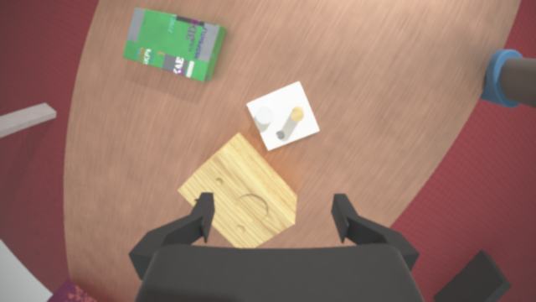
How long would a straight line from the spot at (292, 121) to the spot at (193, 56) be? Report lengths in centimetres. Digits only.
15
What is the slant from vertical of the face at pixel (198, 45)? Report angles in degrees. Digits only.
90
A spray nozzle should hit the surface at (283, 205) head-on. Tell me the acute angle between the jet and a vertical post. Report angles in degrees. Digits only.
89
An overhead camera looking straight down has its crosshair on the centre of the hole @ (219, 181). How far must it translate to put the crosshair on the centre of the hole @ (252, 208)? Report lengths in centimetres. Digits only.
5
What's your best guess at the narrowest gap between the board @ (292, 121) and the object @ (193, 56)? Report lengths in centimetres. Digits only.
6
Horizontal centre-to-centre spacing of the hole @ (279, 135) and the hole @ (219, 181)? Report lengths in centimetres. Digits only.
8
